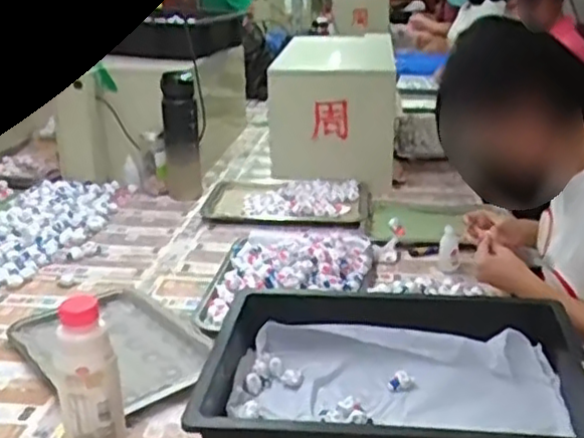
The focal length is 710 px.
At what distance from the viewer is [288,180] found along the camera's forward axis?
1.623 m

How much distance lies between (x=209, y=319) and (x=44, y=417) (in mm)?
275

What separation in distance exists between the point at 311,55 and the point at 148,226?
74.2cm

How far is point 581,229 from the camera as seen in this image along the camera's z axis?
97.2 cm

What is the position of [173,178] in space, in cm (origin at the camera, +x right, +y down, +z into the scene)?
(-26.2, -9.0, 157.1)

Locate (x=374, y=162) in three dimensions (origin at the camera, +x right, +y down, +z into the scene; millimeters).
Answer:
(186, -128, 1589)

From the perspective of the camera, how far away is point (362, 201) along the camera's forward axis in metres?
1.491

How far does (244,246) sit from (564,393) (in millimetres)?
624

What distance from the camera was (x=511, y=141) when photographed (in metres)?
1.152

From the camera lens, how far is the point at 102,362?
29.86 inches

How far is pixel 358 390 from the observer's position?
90.6 centimetres

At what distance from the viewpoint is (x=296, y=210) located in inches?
58.24

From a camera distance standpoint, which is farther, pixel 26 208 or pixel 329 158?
pixel 329 158

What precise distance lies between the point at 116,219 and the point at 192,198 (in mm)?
175

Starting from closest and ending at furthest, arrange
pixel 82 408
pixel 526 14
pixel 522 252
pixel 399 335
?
pixel 82 408 → pixel 399 335 → pixel 522 252 → pixel 526 14

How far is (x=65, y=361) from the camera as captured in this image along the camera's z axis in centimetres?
75.3

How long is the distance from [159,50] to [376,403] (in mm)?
1108

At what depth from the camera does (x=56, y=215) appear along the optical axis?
138.9 cm

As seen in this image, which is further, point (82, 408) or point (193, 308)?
point (193, 308)

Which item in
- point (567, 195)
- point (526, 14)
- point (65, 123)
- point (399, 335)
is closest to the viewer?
point (399, 335)

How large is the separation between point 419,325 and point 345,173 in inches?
27.65

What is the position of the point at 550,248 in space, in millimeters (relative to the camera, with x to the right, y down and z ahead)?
(403, 46, 1090)

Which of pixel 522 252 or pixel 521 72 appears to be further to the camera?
pixel 522 252
